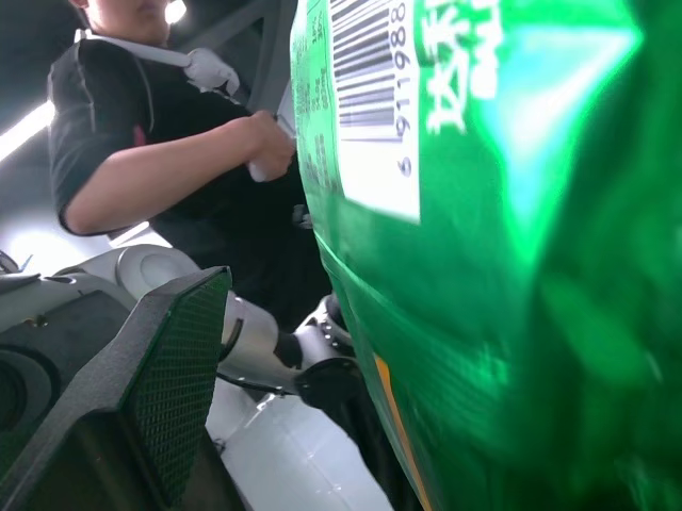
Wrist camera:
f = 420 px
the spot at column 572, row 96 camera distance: 7.7 centimetres.
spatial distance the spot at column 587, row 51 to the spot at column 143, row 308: 9.1 centimetres.
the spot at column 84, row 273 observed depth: 26.8 centimetres.
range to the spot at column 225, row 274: 9.8 centimetres.
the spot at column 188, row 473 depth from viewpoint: 7.3 centimetres.
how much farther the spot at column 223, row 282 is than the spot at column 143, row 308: 2.1 centimetres.
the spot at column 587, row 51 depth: 7.4 centimetres.
